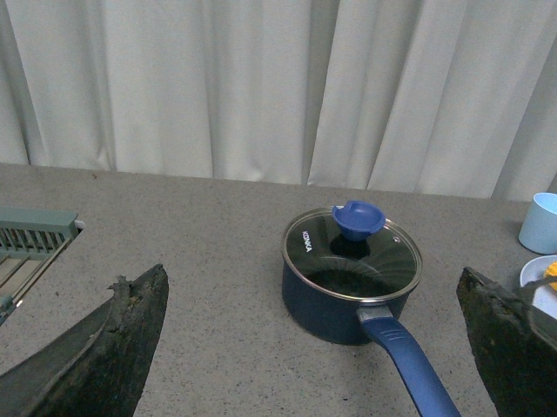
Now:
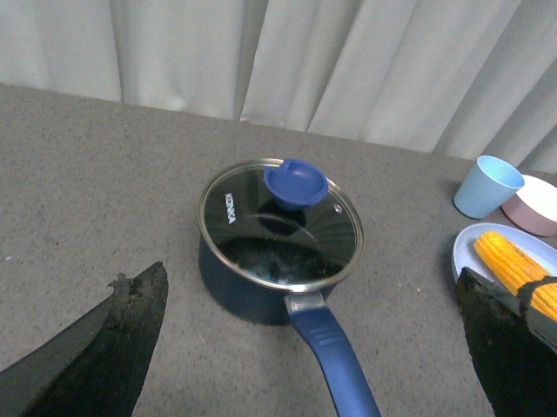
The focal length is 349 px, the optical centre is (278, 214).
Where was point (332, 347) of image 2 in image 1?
[401, 342]
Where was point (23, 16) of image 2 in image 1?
[149, 125]
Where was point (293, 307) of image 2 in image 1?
[365, 318]
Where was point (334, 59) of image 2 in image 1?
[384, 126]
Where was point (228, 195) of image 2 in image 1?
[304, 232]
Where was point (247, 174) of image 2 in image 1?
[317, 219]
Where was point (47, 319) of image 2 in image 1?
[170, 335]
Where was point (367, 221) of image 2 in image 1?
[430, 259]
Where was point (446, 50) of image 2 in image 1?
[485, 106]
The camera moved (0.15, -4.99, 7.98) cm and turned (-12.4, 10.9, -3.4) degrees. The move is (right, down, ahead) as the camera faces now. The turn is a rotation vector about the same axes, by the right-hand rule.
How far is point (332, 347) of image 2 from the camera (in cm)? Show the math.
Same point in image 1: (401, 342)
Lens distortion: small
With the camera's turn undone = (401, 342) rotated by (12.4, -10.9, 3.4) degrees = (321, 262)
Disparity in y = 262 − 347 = -85 px
Pixels from centre = 262 − 214 = 48 px
Depth = (focal length × move down − pixels from centre × move ahead) / disparity = (349 × (-4.99) − 48 × 7.98) / (-85) = (-1741.51 − 383.04) / (-85) = -2124.55 / (-85) = 25.0 cm
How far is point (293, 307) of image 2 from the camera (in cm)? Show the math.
Same point in image 1: (365, 318)
Lens distortion: small
With the camera's turn undone = (365, 318) rotated by (12.4, -10.9, 3.4) degrees = (291, 240)
Disparity in y = 240 − 307 = -67 px
Pixels from centre = 240 − 214 = 26 px
Depth = (focal length × move down − pixels from centre × move ahead) / disparity = (349 × (-4.99) − 26 × 7.98) / (-67) = (-1741.51 − 207.48) / (-67) = -1948.99 / (-67) = 29.1 cm
